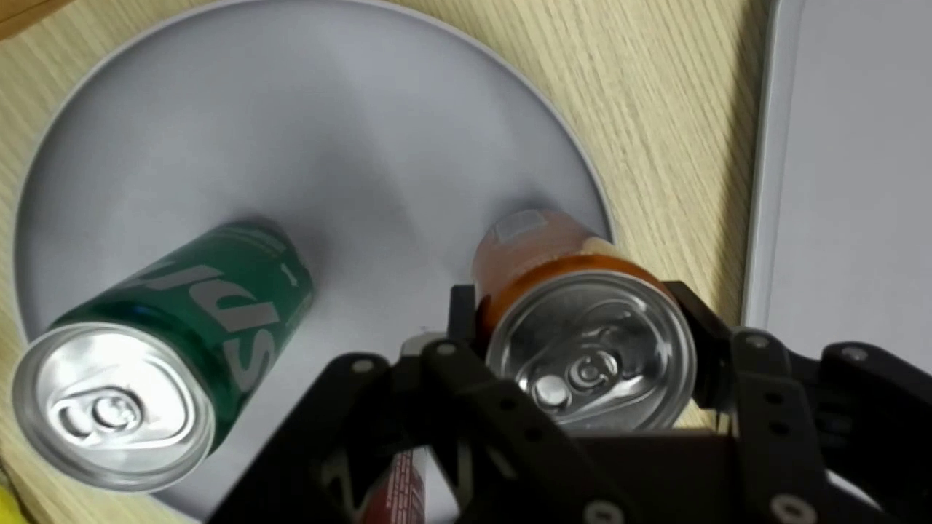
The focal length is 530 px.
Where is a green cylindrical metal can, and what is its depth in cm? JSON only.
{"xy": [183, 345], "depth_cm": 14.9}
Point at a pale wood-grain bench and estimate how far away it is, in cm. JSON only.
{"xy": [673, 138], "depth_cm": 24.6}
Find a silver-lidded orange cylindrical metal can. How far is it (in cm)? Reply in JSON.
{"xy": [582, 338], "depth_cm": 14.3}
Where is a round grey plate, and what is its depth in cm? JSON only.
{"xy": [306, 124], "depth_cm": 23.1}
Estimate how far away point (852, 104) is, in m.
0.245
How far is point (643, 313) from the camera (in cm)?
14.3
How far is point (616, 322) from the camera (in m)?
0.143
